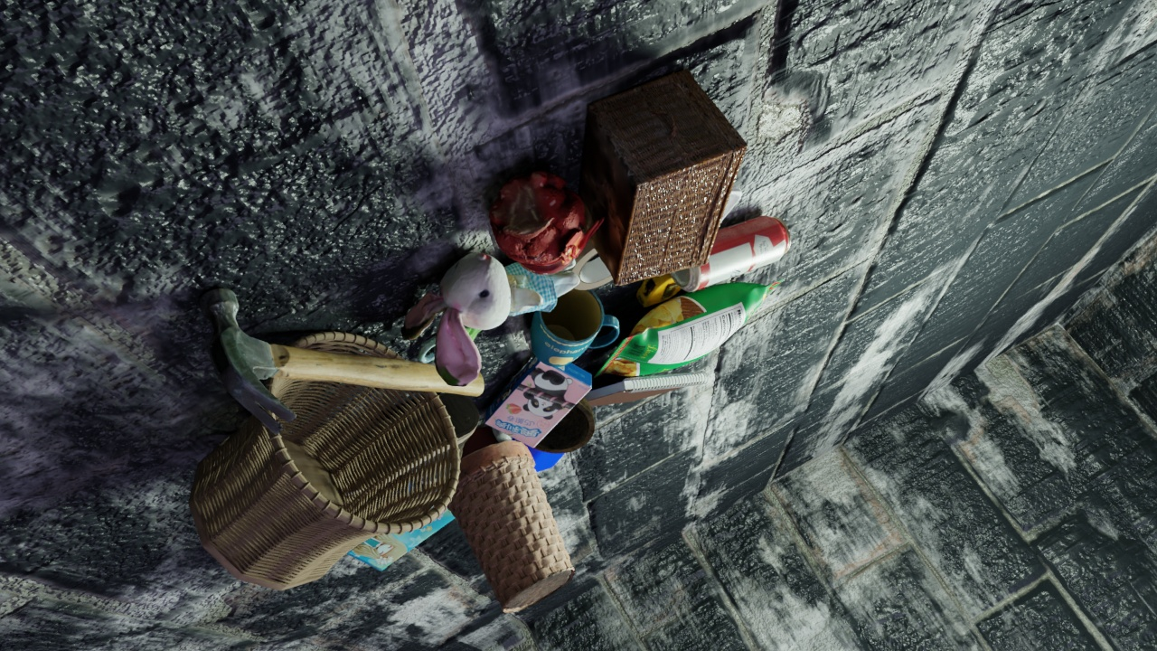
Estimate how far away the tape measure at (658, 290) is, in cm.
114.5
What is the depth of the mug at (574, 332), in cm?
104.6
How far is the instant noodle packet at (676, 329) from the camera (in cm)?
121.7
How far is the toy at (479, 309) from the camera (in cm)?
88.9
